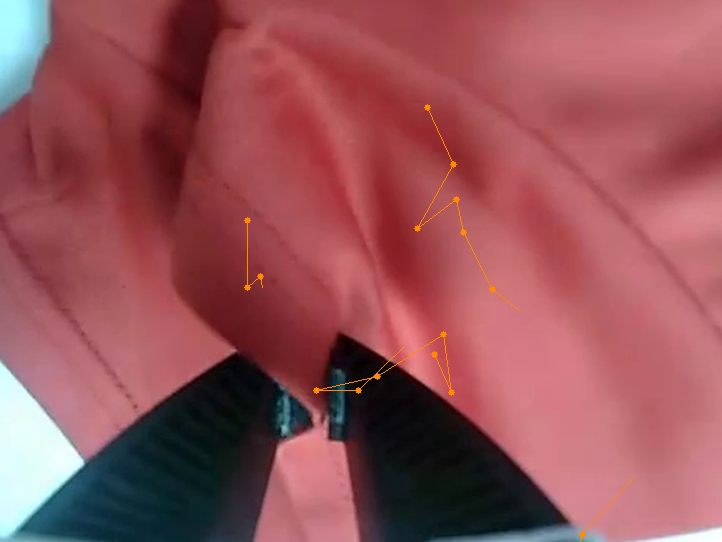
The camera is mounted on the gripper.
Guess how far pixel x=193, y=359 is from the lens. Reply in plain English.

The camera sees pixel x=193, y=359 at a depth of 14.3 cm.

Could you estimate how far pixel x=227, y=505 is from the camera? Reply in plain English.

The camera is separated from pixel x=227, y=505 by 9.1 cm.

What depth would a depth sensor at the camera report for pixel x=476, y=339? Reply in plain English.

The z-distance from the camera to pixel x=476, y=339 is 14.8 cm.

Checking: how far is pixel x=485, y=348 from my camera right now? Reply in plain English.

Pixel x=485, y=348 is at a depth of 14.9 cm.

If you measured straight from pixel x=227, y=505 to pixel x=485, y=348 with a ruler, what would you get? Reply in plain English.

distance from pixel x=227, y=505 to pixel x=485, y=348 is roughly 7.4 cm

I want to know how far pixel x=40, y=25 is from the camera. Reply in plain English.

In this image, the depth of pixel x=40, y=25 is roughly 11.7 cm.

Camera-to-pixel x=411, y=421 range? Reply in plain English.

From the look of it, pixel x=411, y=421 is 10.7 cm from the camera.

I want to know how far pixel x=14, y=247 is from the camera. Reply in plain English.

The camera sees pixel x=14, y=247 at a depth of 13.0 cm.

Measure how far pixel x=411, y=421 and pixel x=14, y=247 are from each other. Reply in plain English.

From pixel x=411, y=421 to pixel x=14, y=247 it is 8.1 cm.

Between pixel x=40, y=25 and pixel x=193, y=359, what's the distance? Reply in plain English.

The estimated distance from pixel x=193, y=359 to pixel x=40, y=25 is 6.8 cm.

